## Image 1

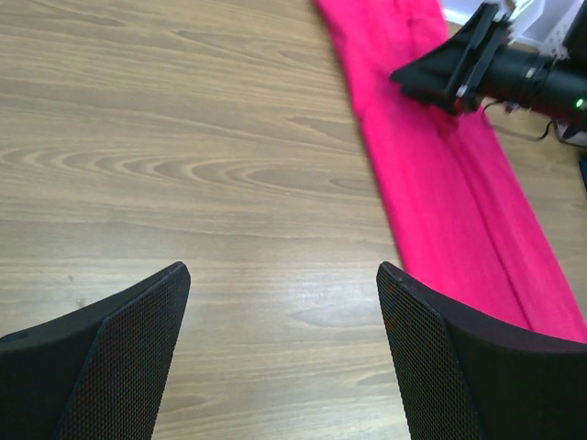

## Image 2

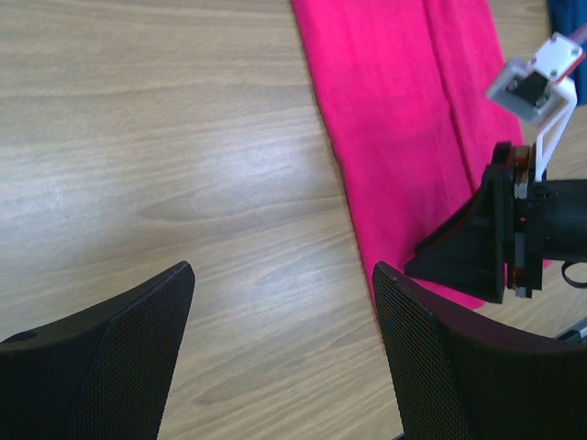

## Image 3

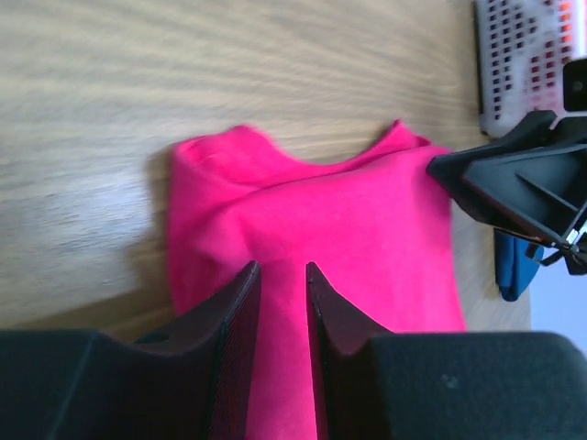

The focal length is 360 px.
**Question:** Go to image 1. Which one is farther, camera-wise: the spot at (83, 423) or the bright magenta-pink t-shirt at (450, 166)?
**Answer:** bright magenta-pink t-shirt at (450, 166)

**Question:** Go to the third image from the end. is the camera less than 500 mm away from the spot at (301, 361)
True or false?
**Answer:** true

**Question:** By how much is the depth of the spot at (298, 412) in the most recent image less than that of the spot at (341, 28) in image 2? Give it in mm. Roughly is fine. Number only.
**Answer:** 142

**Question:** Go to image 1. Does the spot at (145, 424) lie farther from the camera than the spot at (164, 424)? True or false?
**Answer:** false

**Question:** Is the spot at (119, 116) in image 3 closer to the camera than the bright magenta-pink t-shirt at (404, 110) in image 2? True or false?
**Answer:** true

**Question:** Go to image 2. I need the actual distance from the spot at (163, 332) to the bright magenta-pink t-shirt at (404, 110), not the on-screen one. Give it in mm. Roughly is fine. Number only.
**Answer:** 291

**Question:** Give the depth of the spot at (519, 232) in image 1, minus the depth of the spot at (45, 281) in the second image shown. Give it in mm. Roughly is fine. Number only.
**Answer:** 277

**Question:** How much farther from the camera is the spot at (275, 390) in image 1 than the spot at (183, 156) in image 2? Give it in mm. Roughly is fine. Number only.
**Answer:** 82

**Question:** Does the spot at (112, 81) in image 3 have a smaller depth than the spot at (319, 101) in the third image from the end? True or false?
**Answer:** true

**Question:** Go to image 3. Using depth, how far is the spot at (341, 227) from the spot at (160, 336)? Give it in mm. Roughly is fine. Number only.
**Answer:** 127

